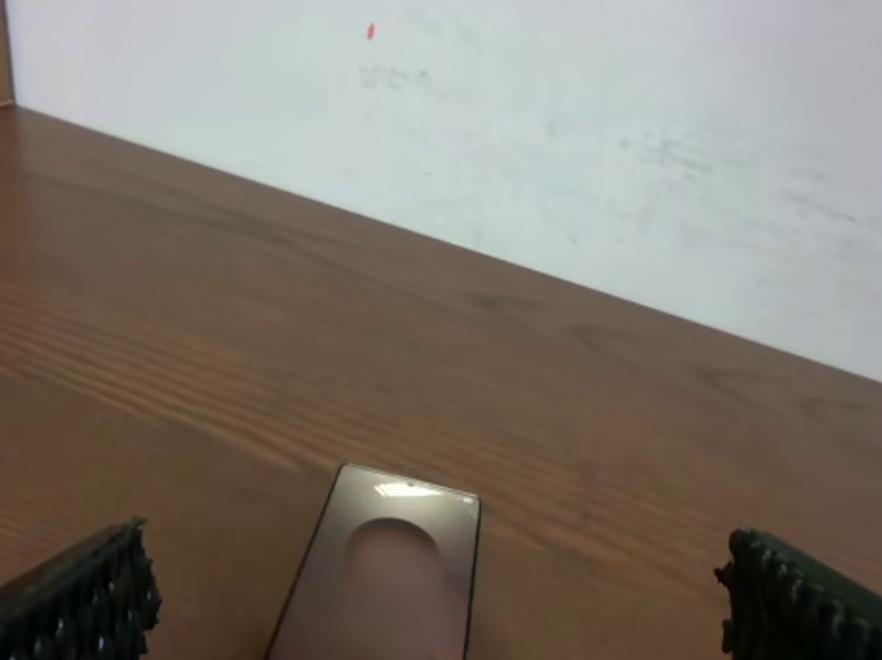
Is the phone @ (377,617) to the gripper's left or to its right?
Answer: Left for the phone @ (377,617).
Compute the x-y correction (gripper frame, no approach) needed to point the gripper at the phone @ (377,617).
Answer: Move the gripper 1.3 inches to the left and 5.9 inches down.
